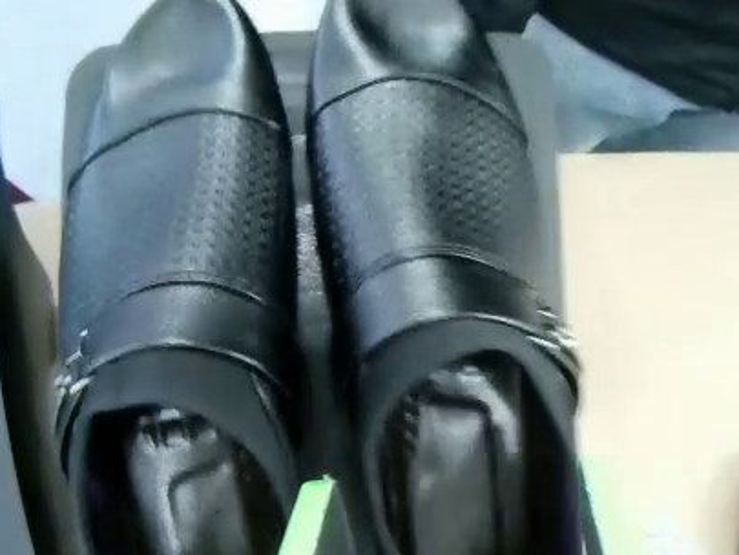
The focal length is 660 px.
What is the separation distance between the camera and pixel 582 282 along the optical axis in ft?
1.225

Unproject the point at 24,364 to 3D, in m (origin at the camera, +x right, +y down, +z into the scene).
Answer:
(-0.162, 0.038, 0.280)

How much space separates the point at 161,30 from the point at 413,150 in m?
0.114

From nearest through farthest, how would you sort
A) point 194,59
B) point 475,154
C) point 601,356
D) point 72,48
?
point 475,154 < point 194,59 < point 601,356 < point 72,48

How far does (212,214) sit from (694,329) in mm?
306

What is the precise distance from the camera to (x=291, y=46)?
0.888 ft

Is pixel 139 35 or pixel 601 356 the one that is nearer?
pixel 139 35

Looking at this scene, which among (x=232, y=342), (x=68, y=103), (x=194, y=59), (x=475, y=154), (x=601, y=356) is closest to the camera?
(x=232, y=342)

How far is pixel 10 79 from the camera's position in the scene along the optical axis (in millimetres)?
1280

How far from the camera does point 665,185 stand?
397mm

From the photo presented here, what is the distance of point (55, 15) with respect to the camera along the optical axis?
1.320 m

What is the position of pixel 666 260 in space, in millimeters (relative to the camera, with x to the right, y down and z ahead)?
(183, -12, 382)

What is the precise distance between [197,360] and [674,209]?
0.336m

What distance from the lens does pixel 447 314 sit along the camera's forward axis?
0.170 meters

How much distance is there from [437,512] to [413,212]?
9.0 centimetres

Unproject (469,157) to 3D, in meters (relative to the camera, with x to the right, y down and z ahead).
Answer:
(0.030, -0.037, 0.201)

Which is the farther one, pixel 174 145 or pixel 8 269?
pixel 8 269

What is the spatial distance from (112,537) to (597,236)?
0.312m

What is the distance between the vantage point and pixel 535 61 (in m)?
0.286

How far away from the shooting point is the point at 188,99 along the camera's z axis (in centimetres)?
21.4

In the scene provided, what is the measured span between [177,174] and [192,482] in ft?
0.328

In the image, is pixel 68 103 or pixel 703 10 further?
pixel 703 10

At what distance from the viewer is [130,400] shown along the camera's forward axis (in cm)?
15.8
